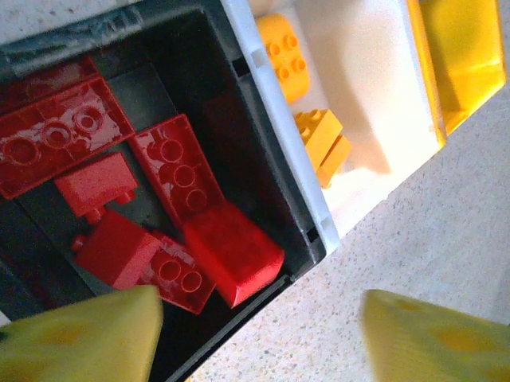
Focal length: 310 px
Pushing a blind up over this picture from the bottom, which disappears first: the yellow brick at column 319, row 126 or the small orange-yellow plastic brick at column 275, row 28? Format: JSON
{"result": "the yellow brick"}
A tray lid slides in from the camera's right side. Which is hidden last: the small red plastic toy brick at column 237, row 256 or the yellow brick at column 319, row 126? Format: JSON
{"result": "the small red plastic toy brick"}
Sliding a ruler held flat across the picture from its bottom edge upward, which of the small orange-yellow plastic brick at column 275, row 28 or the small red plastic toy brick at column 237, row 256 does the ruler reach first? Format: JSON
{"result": "the small red plastic toy brick"}
